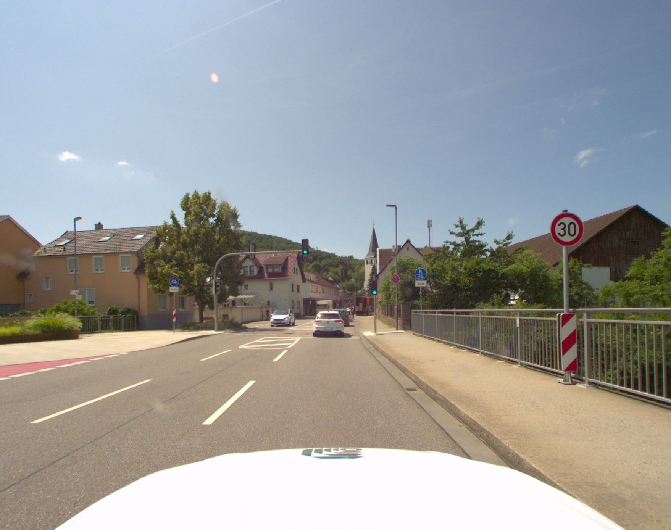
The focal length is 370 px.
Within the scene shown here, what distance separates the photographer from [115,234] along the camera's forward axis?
35.7 m

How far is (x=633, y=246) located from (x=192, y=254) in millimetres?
37273

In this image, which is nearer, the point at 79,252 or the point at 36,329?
the point at 36,329

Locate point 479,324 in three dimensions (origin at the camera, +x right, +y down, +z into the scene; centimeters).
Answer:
(422, 177, 1086)

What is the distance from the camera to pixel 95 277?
31987 mm

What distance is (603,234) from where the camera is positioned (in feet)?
107

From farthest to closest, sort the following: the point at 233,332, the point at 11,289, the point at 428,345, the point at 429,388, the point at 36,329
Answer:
the point at 11,289
the point at 233,332
the point at 36,329
the point at 428,345
the point at 429,388

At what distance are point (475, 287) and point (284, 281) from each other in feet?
142

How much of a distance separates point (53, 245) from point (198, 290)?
17711 mm

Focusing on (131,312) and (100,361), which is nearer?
(100,361)

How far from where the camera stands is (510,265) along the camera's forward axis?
23341mm

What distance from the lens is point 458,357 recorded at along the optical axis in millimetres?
10111

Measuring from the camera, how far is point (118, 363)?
10092 millimetres

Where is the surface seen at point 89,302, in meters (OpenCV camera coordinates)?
(-21.77, 3.26, 32.02)

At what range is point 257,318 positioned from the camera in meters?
49.0

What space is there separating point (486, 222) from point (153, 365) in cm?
2202

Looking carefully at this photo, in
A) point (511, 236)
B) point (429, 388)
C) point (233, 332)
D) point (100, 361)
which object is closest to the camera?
point (429, 388)

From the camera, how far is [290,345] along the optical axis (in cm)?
1527

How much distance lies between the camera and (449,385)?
6.52 meters

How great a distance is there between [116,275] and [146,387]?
95.4 feet

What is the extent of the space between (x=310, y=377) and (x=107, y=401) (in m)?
3.95

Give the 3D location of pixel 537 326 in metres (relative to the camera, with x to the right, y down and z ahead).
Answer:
(4.25, 1.29, 7.79)

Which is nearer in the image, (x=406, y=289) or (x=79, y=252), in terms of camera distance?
(x=406, y=289)
